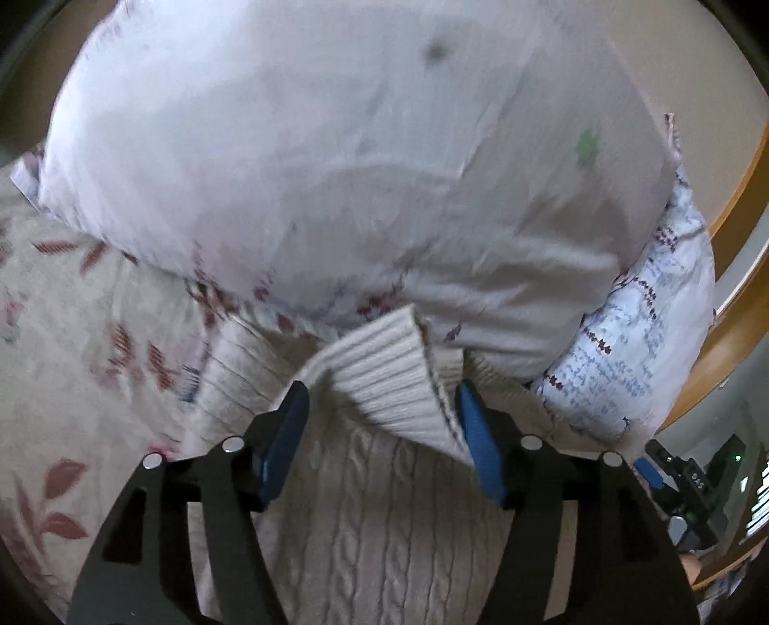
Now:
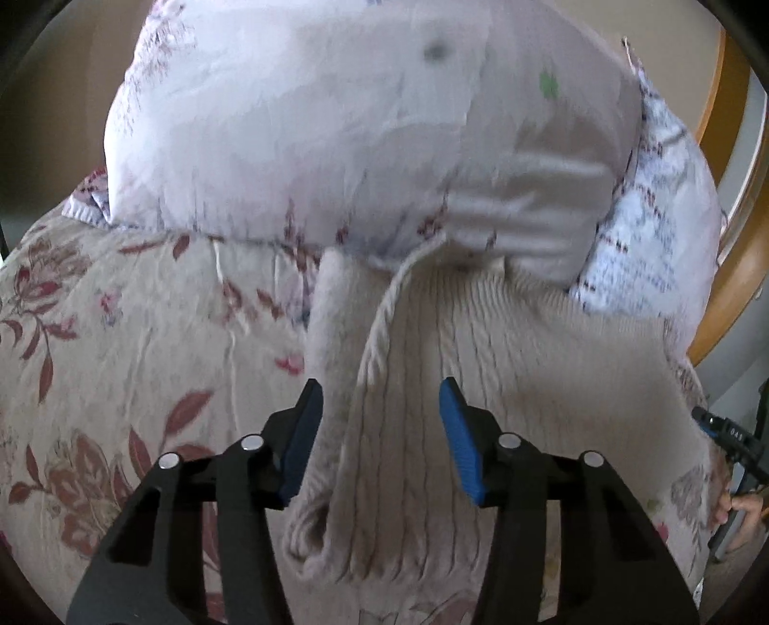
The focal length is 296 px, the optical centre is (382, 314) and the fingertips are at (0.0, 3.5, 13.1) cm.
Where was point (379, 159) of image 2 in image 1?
[318, 210]
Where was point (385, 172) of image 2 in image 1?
[323, 228]
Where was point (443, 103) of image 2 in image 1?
[433, 142]
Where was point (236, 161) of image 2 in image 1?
[140, 177]
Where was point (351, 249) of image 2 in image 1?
[271, 310]
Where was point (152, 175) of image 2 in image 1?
[70, 168]
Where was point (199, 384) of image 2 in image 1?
[72, 453]
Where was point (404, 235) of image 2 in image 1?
[340, 313]
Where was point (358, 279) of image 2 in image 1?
[267, 356]
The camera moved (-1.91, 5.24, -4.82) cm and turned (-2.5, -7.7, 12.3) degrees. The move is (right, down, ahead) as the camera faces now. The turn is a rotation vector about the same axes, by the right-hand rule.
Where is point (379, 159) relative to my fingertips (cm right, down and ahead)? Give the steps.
Same point in image 1: (318, 210)
Lens distortion: too large to triangulate
Depth by eye: about 16.7 cm
Right of the camera: about -0.2 cm
Down from the camera: about -9.6 cm
Offset = (right, down, depth) - fingertips = (-0.2, -9.6, 16.7) - (0.0, 3.5, 13.1) = (-0.2, -13.1, 3.6) cm
Between the fingers? no
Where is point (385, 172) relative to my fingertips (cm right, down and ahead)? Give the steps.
Same point in image 1: (323, 228)
Lens distortion: too large to triangulate
Depth by eye: about 17.3 cm
Right of the camera: about 0.2 cm
Down from the camera: about -9.0 cm
Offset = (right, down, depth) - fingertips = (0.2, -9.0, 17.3) - (0.0, 3.5, 13.1) = (0.2, -12.5, 4.2) cm
Between the fingers? no
